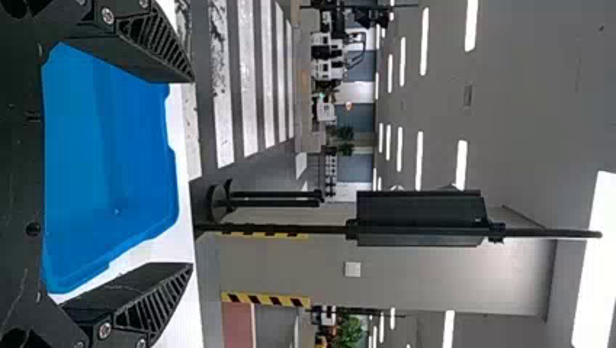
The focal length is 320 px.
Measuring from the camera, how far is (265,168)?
14.446 feet

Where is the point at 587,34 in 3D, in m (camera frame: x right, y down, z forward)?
(1.886, -0.941, 2.108)

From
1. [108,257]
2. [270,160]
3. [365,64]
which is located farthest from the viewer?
[365,64]

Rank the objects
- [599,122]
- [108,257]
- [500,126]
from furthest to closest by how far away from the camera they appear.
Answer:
[500,126]
[599,122]
[108,257]

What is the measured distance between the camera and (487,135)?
3572 mm

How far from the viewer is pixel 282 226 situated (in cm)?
181.8

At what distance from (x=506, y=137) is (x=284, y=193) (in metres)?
2.30

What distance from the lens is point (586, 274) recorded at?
6.645ft

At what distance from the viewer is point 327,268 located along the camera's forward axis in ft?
8.60

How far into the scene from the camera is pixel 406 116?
25.655 feet

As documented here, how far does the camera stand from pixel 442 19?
17.276 feet

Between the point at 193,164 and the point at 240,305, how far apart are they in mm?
1744

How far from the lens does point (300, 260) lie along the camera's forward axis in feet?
8.66

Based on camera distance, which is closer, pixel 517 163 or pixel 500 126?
pixel 517 163

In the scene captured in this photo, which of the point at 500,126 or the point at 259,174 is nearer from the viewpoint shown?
the point at 500,126

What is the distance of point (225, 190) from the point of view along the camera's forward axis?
293.4 cm

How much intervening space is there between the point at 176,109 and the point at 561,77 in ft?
9.32

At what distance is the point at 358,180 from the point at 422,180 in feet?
18.97

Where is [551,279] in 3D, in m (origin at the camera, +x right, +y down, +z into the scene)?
(1.876, 0.824, 2.403)

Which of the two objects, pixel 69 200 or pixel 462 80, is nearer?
pixel 69 200

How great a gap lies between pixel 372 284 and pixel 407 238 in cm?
94.0

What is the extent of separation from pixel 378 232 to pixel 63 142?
5.157 ft

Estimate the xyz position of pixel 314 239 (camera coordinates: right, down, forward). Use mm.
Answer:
(51, 554, 2588)
